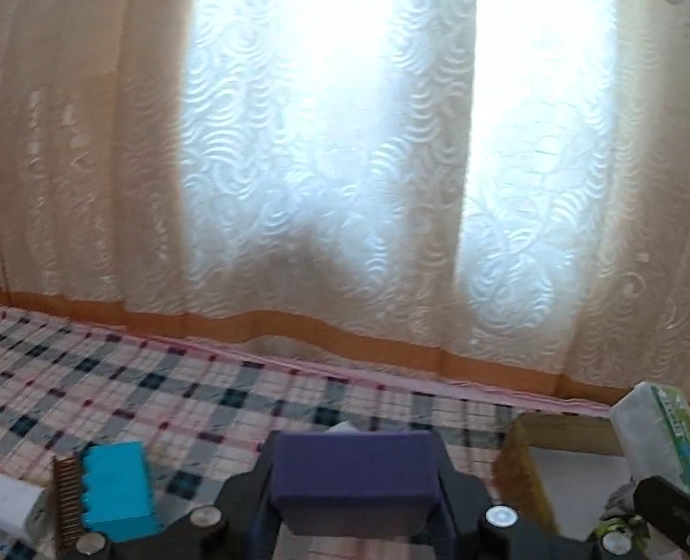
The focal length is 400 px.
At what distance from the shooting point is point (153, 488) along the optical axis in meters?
0.219

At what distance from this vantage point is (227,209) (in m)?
0.359

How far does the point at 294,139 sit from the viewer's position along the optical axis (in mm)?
369

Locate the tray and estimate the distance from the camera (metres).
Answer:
[522, 469], 0.229 metres

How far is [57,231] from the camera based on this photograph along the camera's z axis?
38.0 centimetres

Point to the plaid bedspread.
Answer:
(10, 393)

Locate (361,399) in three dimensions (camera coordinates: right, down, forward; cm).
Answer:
(1.5, 11.1, 35.5)

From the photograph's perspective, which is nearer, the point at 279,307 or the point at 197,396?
the point at 197,396

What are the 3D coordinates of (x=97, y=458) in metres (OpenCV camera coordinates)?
(-0.159, 0.106, 0.196)

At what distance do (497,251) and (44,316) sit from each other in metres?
0.539

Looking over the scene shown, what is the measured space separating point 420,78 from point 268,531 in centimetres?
32.4

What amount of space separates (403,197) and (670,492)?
0.292 meters

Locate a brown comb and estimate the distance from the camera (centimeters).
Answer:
(63, 508), 17.0 centimeters

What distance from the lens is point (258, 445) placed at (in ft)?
0.921

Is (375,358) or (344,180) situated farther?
(375,358)

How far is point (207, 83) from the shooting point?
0.304 metres

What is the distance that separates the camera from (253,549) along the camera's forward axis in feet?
0.208

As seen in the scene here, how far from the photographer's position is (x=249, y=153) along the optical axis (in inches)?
13.74

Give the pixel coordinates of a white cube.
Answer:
(10, 506)

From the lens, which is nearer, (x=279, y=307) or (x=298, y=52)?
(x=298, y=52)

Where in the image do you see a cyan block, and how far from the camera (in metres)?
(116, 493), 0.176 metres

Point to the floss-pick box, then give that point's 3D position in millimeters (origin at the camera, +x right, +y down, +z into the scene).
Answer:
(672, 443), at (137, 61, 111)

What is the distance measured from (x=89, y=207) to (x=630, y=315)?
603 mm
